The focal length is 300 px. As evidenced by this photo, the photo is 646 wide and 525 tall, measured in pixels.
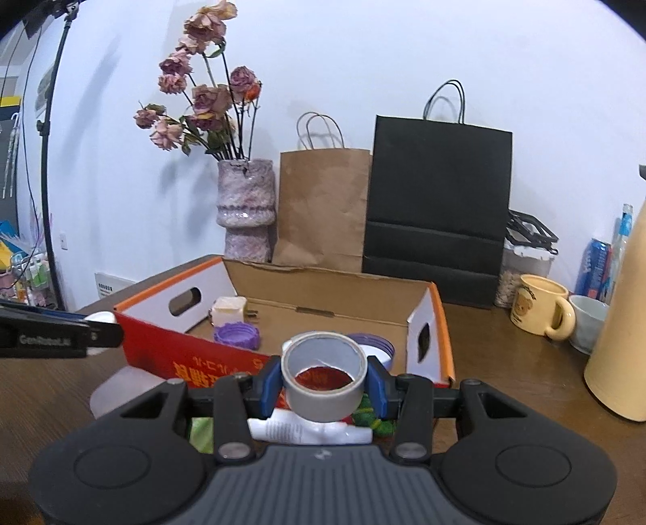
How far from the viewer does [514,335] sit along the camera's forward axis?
1.319ft

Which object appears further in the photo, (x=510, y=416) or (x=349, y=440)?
(x=349, y=440)

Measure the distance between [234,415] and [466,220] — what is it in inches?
19.94

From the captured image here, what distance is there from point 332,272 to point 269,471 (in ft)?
1.261

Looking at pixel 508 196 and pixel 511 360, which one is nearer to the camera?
pixel 511 360

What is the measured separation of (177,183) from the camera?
0.780m

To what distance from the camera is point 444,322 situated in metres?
0.278

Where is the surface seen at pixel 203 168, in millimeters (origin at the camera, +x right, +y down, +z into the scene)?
(-336, -343, 736)

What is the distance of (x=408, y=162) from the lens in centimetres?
47.8

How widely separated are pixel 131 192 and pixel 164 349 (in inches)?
35.53

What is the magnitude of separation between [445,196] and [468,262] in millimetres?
124

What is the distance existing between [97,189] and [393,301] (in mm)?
1225

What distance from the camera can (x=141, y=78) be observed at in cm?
69.4

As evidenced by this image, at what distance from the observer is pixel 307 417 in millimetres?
127

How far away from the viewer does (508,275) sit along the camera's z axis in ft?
1.581

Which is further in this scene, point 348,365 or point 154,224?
point 154,224

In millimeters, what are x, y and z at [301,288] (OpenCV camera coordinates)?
(-34, -4, 450)

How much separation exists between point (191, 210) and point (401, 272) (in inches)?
24.51

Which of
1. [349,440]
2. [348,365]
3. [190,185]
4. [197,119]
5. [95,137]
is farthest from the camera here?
[95,137]

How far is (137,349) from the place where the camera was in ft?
0.882

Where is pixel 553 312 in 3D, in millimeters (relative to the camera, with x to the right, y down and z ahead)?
(369, 33, 379)

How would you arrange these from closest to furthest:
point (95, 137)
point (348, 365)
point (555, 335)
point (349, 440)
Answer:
point (348, 365) → point (349, 440) → point (555, 335) → point (95, 137)

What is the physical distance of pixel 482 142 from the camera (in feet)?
1.372
